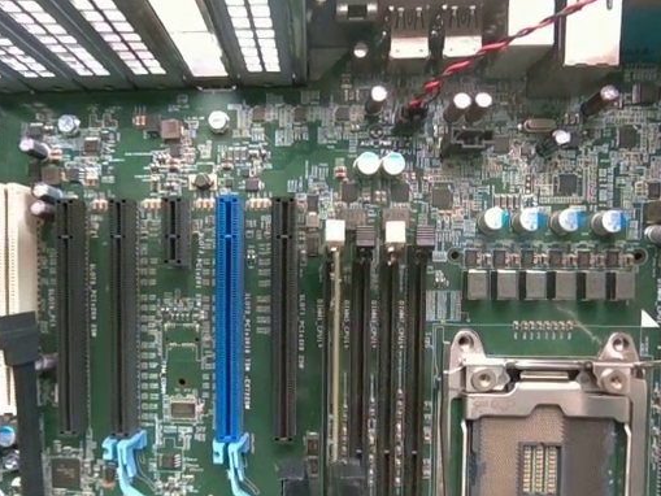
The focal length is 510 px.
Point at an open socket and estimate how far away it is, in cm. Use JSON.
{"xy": [540, 458], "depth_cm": 18.8}
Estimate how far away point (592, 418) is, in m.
0.185
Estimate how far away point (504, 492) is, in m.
0.188
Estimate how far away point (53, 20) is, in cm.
14.3
